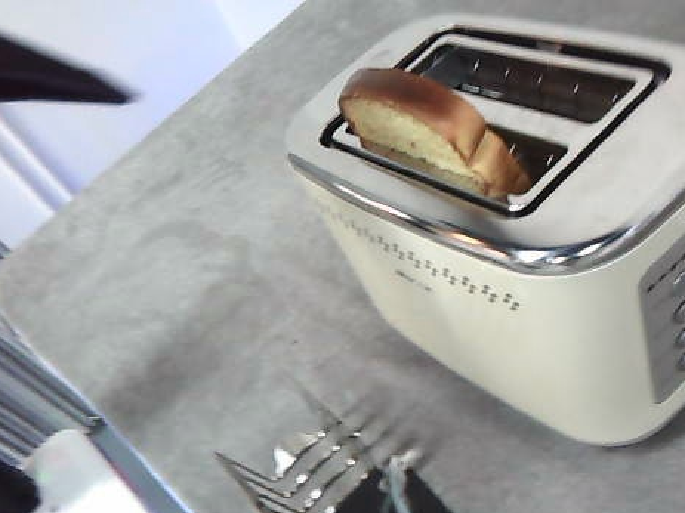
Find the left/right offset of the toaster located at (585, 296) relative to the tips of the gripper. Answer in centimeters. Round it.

It's 8 cm right.

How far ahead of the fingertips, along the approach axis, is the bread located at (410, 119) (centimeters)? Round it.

Estimated 21 cm.

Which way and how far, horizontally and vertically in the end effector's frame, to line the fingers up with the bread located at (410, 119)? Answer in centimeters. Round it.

The gripper should go 1 cm right and 6 cm up.

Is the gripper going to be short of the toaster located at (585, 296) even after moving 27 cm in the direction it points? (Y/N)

N.

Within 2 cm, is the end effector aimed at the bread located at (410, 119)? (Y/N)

N.

